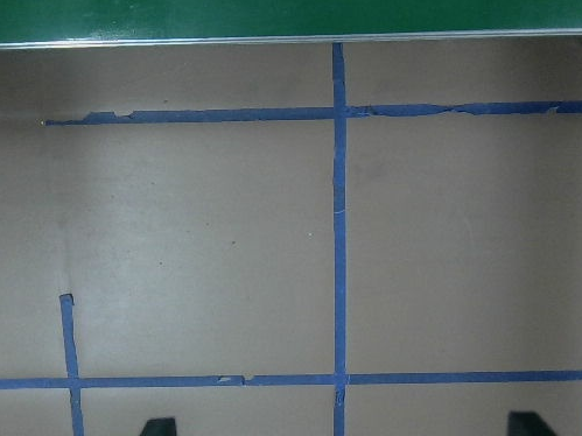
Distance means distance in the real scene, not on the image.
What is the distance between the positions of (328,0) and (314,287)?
0.24 meters

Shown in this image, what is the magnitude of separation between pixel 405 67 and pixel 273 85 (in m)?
0.11

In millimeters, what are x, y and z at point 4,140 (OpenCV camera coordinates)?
(-247, -67, 470)

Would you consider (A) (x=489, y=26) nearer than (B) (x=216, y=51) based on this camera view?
Yes

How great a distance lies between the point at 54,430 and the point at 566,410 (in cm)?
48.3

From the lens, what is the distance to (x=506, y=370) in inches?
19.25

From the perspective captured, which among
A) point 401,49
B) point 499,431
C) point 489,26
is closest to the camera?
point 489,26

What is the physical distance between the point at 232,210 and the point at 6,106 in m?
0.21

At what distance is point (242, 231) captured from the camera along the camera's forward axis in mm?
476

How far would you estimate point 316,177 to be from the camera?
46.7 centimetres

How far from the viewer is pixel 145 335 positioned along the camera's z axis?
1.620 ft

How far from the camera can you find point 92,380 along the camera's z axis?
0.50 m

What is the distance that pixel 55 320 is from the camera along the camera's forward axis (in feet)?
1.62

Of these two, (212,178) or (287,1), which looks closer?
(287,1)

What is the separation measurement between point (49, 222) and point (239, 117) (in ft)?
0.63

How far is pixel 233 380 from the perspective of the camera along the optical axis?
49.8 cm

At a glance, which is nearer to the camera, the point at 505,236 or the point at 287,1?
the point at 287,1

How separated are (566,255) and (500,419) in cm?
16.4

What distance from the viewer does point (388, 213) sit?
470 mm

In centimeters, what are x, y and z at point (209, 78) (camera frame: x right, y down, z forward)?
(-6.8, -11.7, 45.7)

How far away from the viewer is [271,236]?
47.6 centimetres

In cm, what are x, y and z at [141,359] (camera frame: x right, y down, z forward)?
(-13.8, 13.1, 49.8)

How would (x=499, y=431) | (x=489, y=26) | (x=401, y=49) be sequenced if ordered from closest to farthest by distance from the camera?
(x=489, y=26), (x=401, y=49), (x=499, y=431)
